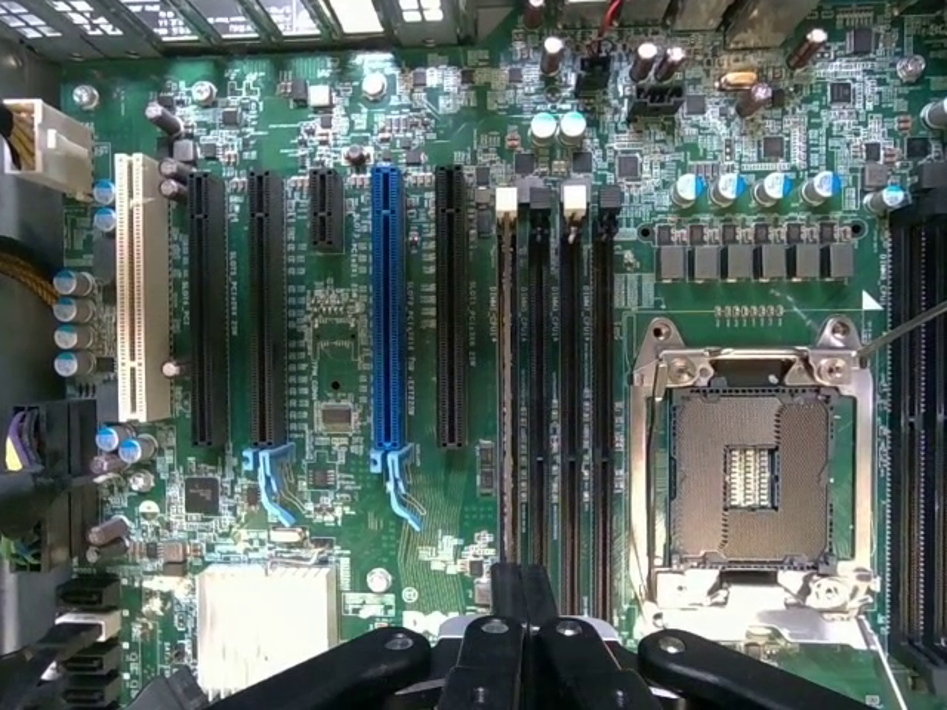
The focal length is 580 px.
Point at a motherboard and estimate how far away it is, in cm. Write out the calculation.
Position in the image: (419, 317)
Opposite edges: (59, 355), (919, 355)
Size in pixels = 919 - 59 = 860 px
Real size ≈ 27.8 cm
Distance from the camera = focal length × real size / size in pixels = 580 × 27.8 / 860 = 18.7 cm
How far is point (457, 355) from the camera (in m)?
0.187
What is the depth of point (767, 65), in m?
0.186
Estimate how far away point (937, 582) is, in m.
0.182
